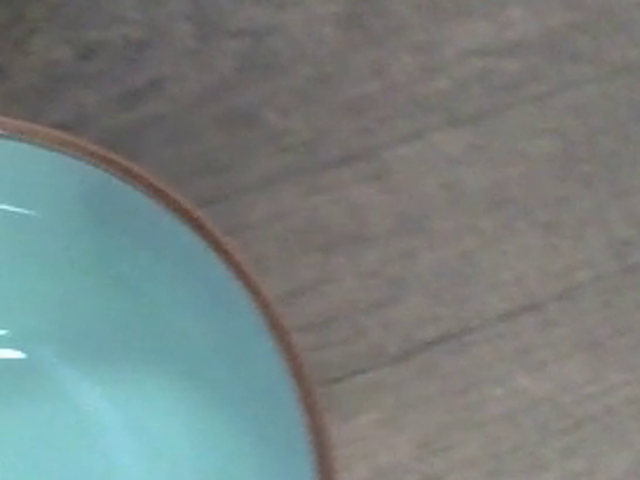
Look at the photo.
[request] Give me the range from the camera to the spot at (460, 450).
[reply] about 19.5 cm
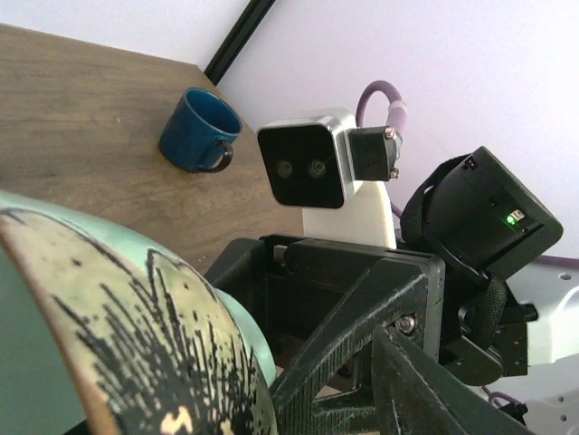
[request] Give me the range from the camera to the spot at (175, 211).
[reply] about 43.6 cm
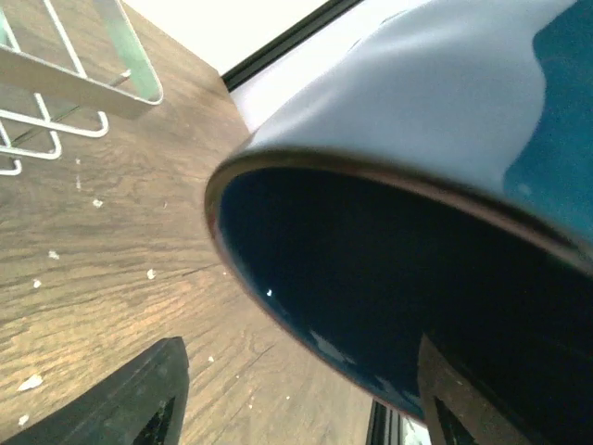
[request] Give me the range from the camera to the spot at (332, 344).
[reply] about 10.5 cm
